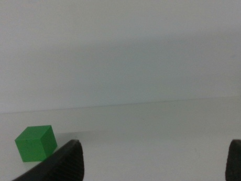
Is the green cube at (35, 142) left or right of the robot hand?
Options: left | right
left
How far must I push the gripper forward so the fingertips line up with the green cube at (35, 142)?
Options: 115.3 centimetres | 57.6 centimetres | 28.8 centimetres | 230.6 centimetres
28.8 centimetres
